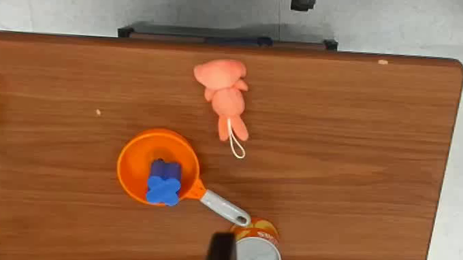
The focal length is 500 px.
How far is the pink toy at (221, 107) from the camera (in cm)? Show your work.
Real span: about 8.3 cm
Edge pixels: (221, 60), (221, 139)
Span in pixels = 139 - 60 = 79 px
Depth = focal length * real span / span in pixels = 500 * 8.3 / 79 = 52.5 cm
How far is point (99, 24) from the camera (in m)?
1.200
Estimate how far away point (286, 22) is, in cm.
120.7
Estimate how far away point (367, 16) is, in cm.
120.3
